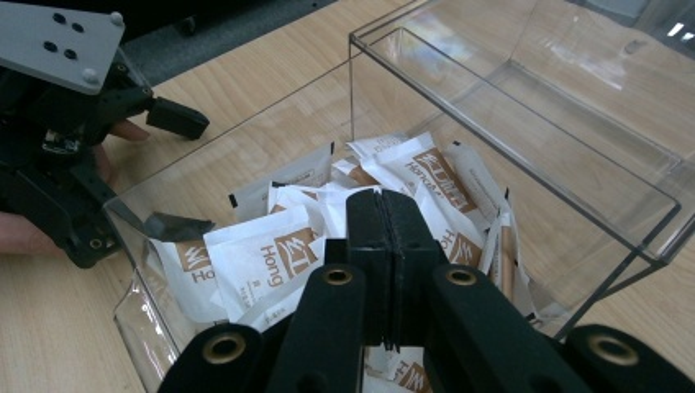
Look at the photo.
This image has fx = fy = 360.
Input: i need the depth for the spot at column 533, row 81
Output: 12.2 inches
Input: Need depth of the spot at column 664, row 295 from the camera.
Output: 8.3 inches
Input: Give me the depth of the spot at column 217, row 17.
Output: 54.5 inches
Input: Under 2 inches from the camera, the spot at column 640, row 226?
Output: No
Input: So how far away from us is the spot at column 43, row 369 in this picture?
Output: 7.9 inches
